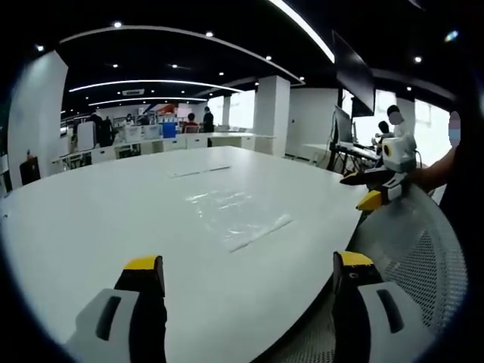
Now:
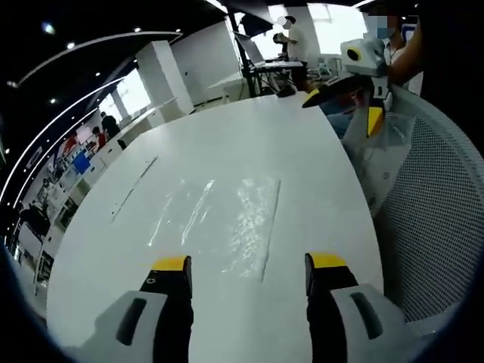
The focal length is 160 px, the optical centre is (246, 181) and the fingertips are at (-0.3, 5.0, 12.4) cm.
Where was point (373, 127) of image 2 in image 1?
[364, 202]
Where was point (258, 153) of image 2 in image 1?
[294, 201]
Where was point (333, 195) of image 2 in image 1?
[317, 245]
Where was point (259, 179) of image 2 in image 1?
[281, 212]
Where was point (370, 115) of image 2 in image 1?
[368, 195]
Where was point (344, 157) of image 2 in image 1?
[349, 232]
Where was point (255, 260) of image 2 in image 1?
[238, 239]
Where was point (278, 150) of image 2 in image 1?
[309, 206]
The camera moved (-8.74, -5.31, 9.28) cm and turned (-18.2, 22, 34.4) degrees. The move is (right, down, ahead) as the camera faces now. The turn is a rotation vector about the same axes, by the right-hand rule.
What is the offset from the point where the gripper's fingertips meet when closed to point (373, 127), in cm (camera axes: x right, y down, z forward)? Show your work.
In image 1: (364, 202)
Lens distortion: too large to triangulate
Depth by eye ~ 14.7 cm
Right of the camera ~ 16.3 cm
Down from the camera ~ -6.9 cm
From the fingertips = (right, down, depth) - fingertips = (16.3, -6.9, 14.7) - (-0.3, 5.0, 12.4) = (16.6, -11.9, 2.3) cm
Between the fingers? no
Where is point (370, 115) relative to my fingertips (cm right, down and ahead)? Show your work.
In image 1: (368, 195)
Lens distortion: too large to triangulate
Depth by eye ~ 15.3 cm
Right of the camera ~ 16.6 cm
Down from the camera ~ -8.9 cm
From the fingertips = (right, down, depth) - fingertips = (16.6, -8.9, 15.3) - (-0.3, 5.0, 12.4) = (16.9, -13.9, 2.9) cm
Between the fingers? no
